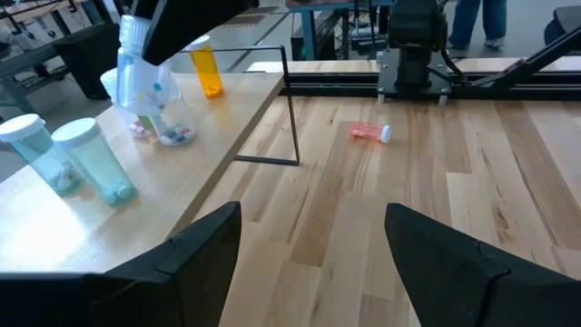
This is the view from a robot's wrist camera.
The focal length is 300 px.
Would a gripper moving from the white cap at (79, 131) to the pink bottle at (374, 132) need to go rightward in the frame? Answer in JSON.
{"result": "yes"}
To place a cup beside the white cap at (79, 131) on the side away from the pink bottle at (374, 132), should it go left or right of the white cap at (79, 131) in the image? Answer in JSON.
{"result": "left"}
